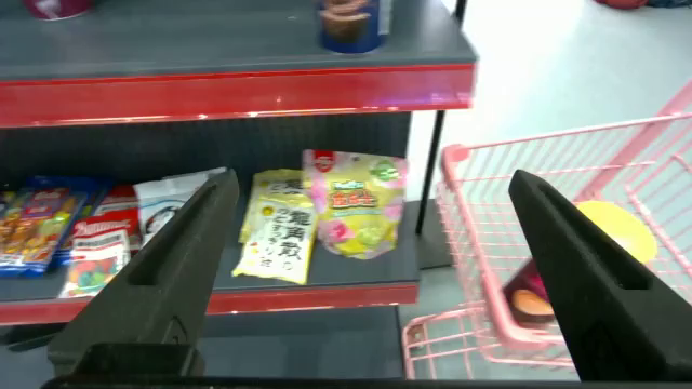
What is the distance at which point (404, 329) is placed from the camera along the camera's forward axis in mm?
965

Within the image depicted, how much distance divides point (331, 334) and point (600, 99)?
209.7 centimetres

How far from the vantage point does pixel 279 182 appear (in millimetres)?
770

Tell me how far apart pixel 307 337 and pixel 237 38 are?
81.3 cm

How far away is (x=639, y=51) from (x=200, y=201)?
3.190 m

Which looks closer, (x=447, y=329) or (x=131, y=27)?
(x=131, y=27)

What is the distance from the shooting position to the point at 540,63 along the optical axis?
2.292 meters

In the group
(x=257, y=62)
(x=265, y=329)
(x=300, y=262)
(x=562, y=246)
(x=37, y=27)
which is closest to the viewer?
(x=562, y=246)

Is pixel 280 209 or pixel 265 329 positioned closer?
pixel 280 209

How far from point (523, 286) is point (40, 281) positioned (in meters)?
0.791

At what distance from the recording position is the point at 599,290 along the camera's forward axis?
7.7cm

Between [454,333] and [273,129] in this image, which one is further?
[454,333]

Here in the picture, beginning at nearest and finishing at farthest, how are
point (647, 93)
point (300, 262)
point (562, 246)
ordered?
1. point (562, 246)
2. point (300, 262)
3. point (647, 93)

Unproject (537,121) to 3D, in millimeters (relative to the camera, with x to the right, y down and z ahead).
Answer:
(1070, -397, 1945)

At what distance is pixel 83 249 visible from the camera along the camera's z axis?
654 millimetres

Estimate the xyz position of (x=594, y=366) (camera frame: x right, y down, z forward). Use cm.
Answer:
(5.6, 3.9, 7.9)

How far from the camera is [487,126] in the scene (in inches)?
75.98

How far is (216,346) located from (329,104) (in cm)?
86.2

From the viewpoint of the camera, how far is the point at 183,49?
1.108ft

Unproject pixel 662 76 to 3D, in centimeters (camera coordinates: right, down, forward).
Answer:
(197.2, -72.7, 219.0)

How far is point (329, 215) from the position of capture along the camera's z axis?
610 millimetres

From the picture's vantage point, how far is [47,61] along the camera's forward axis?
12.91 inches

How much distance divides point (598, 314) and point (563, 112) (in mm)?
2297
